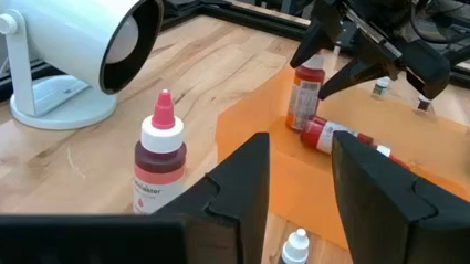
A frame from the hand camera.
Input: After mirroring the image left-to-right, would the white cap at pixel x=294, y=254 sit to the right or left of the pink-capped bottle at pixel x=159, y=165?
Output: left
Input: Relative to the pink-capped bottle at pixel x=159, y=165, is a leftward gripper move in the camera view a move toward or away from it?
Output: toward
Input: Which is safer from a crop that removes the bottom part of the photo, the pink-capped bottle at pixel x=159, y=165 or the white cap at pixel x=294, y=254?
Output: the pink-capped bottle
